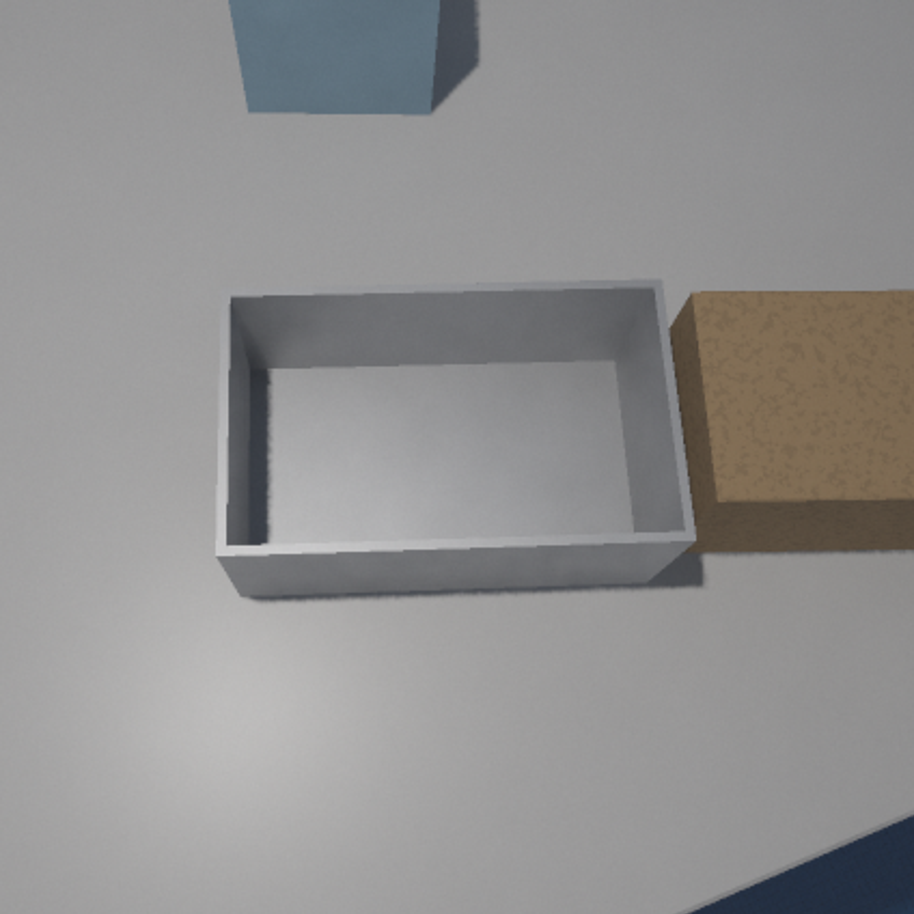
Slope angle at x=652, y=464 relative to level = 90°
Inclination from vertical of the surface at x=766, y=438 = 90°
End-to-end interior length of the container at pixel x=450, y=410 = 15.9 cm
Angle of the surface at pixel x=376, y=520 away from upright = 90°
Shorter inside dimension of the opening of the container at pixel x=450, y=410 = 9.4 cm
